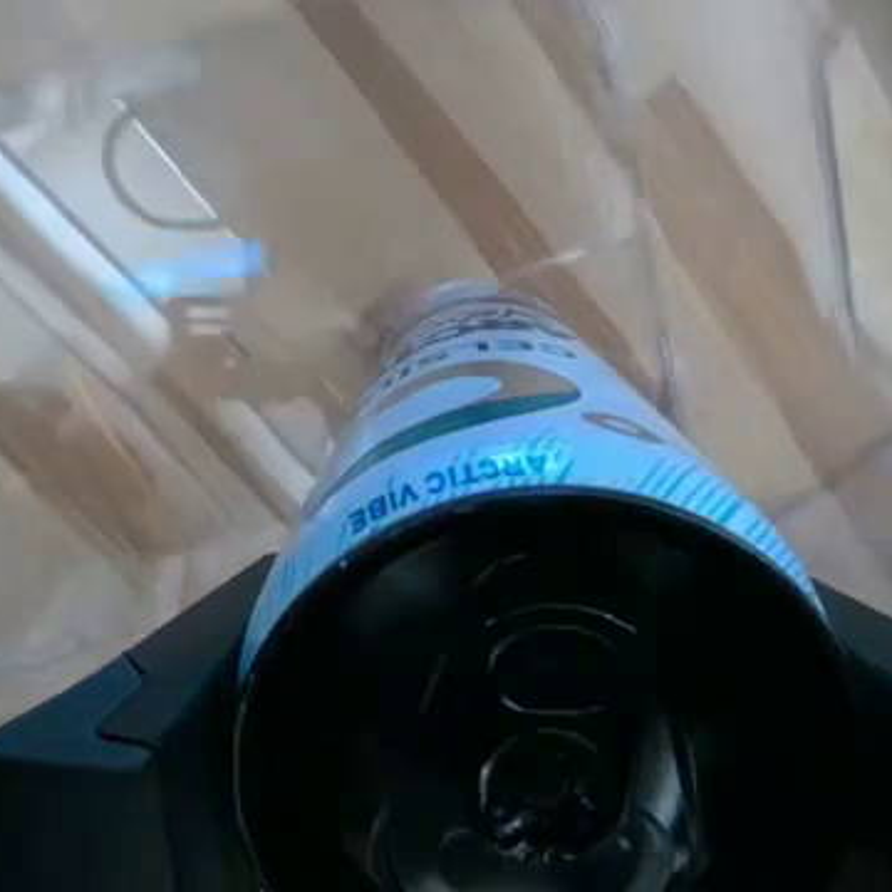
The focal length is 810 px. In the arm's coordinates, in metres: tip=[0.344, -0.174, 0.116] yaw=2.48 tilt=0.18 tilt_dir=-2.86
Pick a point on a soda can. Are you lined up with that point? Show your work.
Soda can: pixel (491, 484)
Going straight down, the gripper lands at: (510, 581)
Error right in the image ≈ -0.010 m
Error up in the image ≈ 0.024 m
Image right, in the arm's axes = (cos(yaw), sin(yaw)) = (cos(2.48), sin(2.48)) = (-0.789, 0.614)
Image up, in the arm's axes = (-sin(yaw), cos(yaw)) = (-0.614, -0.789)
Move = error right * image right + error up * image up = -0.010 * (-0.789, 0.614) + 0.024 * (-0.614, -0.789) = (-0.007, -0.025) m
Goal = tip + move = (0.344, -0.174) + (-0.007, -0.025) = (0.337, -0.199) m
Distance to move = sqrt((-0.007)^2 + (-0.025)^2) = 0.026 m
Lined up (within 0.02 m)? 0.026 >= 0.02, so no
